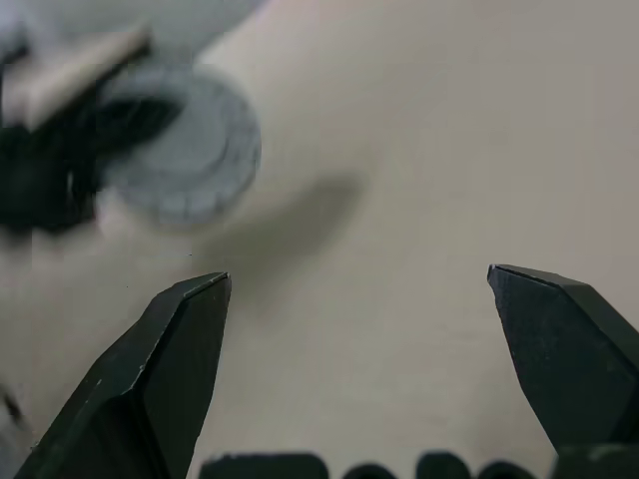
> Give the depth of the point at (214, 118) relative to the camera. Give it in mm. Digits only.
206
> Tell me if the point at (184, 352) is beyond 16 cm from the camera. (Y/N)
N
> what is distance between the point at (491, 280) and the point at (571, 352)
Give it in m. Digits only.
0.033
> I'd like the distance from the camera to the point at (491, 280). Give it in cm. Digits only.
10.1
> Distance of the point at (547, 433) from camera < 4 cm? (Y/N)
N
